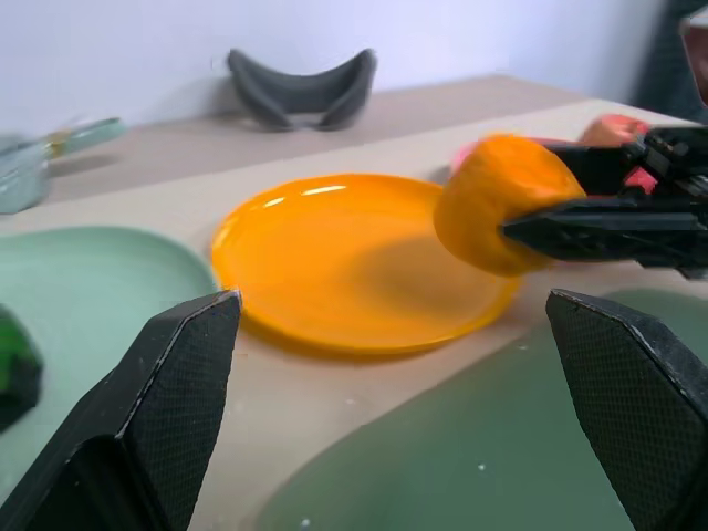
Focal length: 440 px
Order the point at (294, 242) and the point at (508, 240) by distance to the camera: which is closest?
A) the point at (508, 240) B) the point at (294, 242)
Answer:
A
Say whether the point at (253, 51) is located less than 10 inches from the camera that shot this.
A) Yes B) No
Answer:
B
What is the distance between the camera and the point at (500, 62)?
A) 30.9 inches B) 63.2 inches
Answer:
A
I need the actual distance from the point at (294, 242) to the point at (508, 240), not the on-screen one.
A) 5.9 inches B) 15.8 inches C) 9.7 inches D) 25.8 inches
Answer:
A
